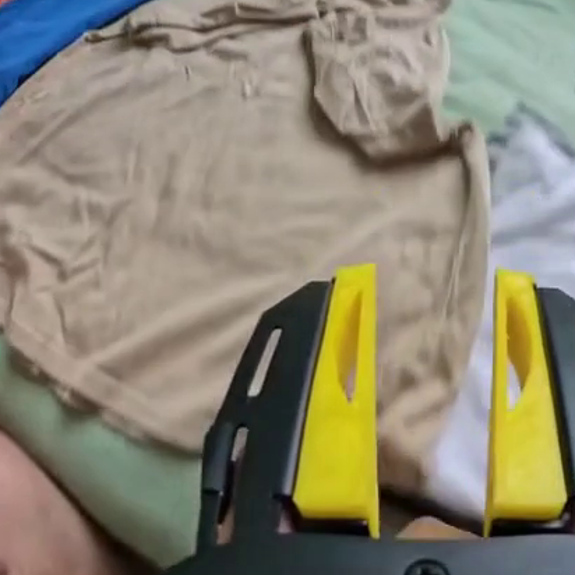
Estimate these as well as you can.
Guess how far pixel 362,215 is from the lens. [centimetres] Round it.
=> 27 centimetres
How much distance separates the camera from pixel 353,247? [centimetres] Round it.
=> 26 centimetres
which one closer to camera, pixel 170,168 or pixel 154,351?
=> Pixel 154,351
